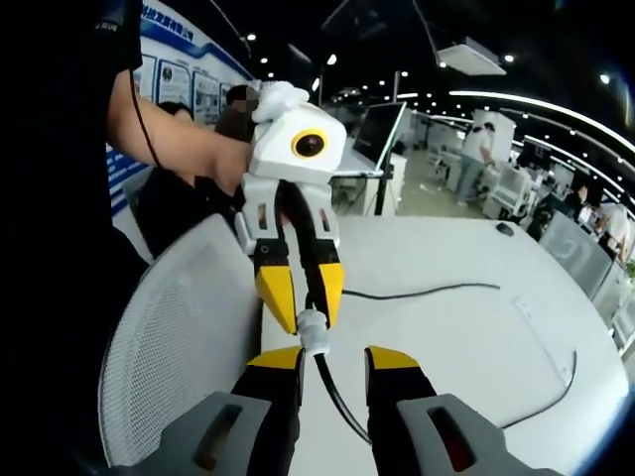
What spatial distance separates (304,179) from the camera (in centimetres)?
16.9

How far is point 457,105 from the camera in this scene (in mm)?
3698

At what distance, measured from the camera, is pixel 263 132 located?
138 mm

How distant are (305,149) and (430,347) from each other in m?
0.340

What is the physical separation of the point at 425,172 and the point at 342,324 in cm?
487.5

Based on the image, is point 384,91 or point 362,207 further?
point 384,91

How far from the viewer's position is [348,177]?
0.606 metres

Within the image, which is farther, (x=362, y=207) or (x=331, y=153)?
(x=362, y=207)

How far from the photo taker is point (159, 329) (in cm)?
17.3

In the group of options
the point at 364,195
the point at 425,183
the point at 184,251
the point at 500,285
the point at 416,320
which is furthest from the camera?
the point at 425,183

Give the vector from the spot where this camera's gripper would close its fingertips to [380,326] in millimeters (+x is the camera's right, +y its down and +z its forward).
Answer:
(87, 75, 205)

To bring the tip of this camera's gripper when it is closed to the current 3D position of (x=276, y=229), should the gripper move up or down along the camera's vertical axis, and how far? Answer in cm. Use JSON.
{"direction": "up", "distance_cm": 7.4}

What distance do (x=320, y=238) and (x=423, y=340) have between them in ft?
0.892

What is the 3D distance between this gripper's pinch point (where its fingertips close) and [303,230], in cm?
9.5

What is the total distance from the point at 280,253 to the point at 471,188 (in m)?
3.748

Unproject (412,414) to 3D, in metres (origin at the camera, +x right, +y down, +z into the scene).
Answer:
(0.026, 0.051, 0.045)

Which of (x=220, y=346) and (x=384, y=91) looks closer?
(x=220, y=346)

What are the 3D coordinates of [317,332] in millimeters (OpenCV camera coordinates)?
(-6, 55, 125)

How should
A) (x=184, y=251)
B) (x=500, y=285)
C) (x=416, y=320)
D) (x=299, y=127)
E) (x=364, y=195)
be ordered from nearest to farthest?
(x=299, y=127)
(x=184, y=251)
(x=416, y=320)
(x=500, y=285)
(x=364, y=195)

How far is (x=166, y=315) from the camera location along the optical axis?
191 mm

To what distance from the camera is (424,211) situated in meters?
2.635

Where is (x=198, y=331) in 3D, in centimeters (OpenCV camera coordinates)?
(-17.4, 11.6, 23.0)

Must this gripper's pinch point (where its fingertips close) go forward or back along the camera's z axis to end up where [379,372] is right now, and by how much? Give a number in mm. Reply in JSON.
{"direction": "back", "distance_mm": 52}

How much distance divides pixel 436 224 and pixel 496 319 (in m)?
0.421

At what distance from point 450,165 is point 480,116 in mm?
1838

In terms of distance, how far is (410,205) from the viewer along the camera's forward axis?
2770 millimetres

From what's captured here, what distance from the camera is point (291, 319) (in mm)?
134
